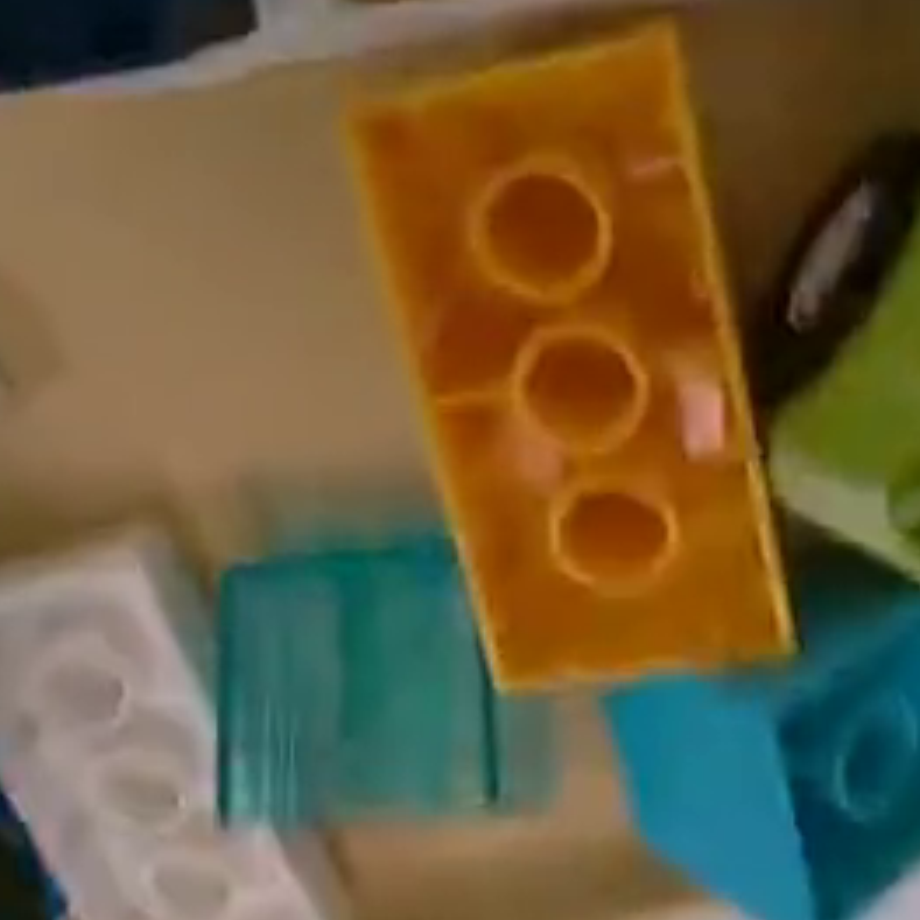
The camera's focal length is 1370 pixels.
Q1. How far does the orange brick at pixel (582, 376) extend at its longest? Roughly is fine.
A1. ~6 cm.

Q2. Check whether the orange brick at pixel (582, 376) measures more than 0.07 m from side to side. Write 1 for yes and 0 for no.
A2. 0

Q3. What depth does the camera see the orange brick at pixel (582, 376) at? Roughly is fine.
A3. ~13 cm.

